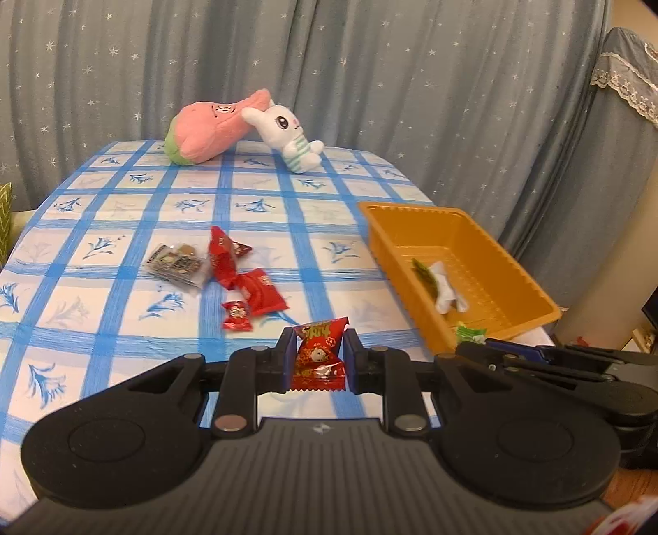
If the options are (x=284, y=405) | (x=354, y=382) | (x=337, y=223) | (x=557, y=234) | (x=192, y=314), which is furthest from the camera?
(x=557, y=234)

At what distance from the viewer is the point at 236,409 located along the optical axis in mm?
66

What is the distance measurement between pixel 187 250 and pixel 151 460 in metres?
0.37

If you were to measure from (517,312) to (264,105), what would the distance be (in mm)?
596

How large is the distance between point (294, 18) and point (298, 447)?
885mm

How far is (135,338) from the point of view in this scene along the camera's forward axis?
26.5 cm

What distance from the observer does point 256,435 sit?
0.185ft

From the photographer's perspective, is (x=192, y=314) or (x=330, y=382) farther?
(x=192, y=314)

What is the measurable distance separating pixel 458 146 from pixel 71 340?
49.52 inches

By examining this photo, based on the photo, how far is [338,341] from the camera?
147 mm

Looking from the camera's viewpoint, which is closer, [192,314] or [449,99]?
[192,314]

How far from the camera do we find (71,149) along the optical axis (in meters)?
0.68

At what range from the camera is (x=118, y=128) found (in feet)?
2.26

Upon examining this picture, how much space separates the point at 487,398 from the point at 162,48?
0.93 m

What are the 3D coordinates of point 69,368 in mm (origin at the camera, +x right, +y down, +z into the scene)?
(-246, 105, 212)

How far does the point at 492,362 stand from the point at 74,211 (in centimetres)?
59.2

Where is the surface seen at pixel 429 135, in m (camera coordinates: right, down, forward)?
(0.363, -0.420, 0.929)

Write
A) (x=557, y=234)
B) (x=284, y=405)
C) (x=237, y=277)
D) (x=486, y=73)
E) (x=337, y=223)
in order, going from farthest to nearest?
(x=557, y=234)
(x=486, y=73)
(x=337, y=223)
(x=237, y=277)
(x=284, y=405)

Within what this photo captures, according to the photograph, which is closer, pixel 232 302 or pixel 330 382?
pixel 330 382

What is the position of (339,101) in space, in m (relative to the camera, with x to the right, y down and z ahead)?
(0.053, -0.444, 0.778)

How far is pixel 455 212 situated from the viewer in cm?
50.1

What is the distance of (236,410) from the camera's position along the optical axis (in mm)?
65

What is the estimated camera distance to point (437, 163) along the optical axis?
3.437 feet
